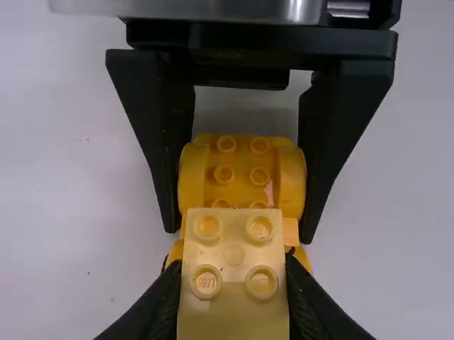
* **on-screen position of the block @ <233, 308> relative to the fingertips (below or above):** below
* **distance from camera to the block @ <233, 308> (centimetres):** 8.0
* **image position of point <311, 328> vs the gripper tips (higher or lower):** lower
